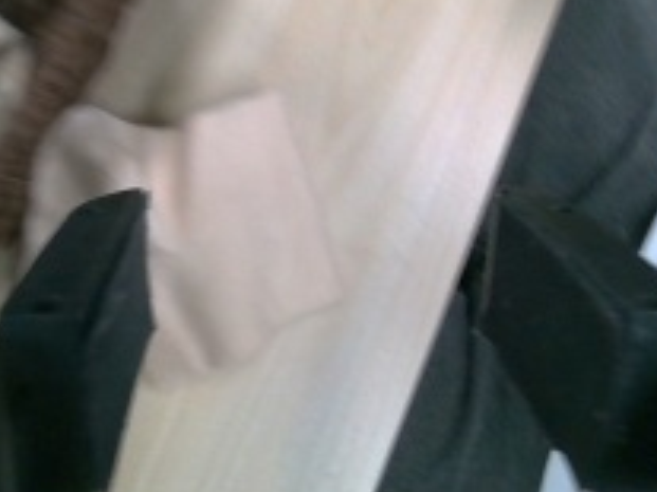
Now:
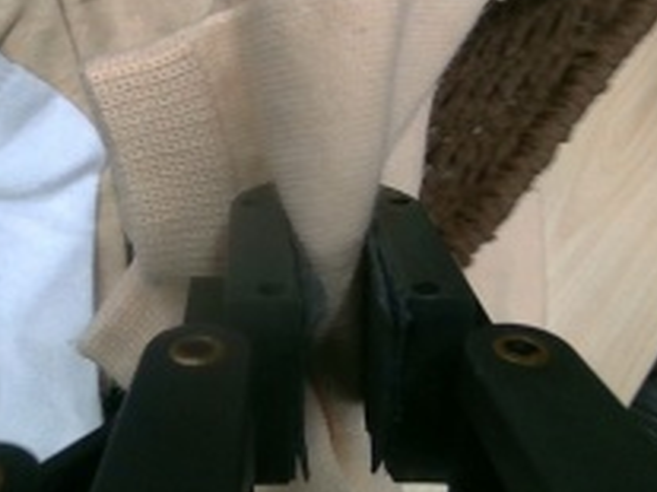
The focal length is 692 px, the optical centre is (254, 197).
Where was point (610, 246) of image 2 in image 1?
[394, 126]
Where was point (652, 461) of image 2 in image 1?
on the gripper
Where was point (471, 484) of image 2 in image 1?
on the gripper
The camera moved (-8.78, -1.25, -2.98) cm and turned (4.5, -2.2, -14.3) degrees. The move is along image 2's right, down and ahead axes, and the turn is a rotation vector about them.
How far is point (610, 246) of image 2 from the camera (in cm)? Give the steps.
Same point in image 1: (394, 126)
Lens distortion: small
With the camera's turn undone = (394, 126) rotated by (-4.5, 2.2, 14.3) degrees = (428, 220)
Disparity in x = 428 - 610 = -182 px
Pixels from centre = 428 - 254 = 174 px
Depth = (focal length × move right - pixels from centre × move ahead) / disparity = (692 × (-8.78) - 174 × (-2.98)) / (-182) = (-6075.76 - (-518.52)) / (-182) = -5557.24 / (-182) = 30.5 cm
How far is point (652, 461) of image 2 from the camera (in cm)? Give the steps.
Same point in image 1: it moves with the camera, so can't triangulate
Depth ≈ 5.6 cm
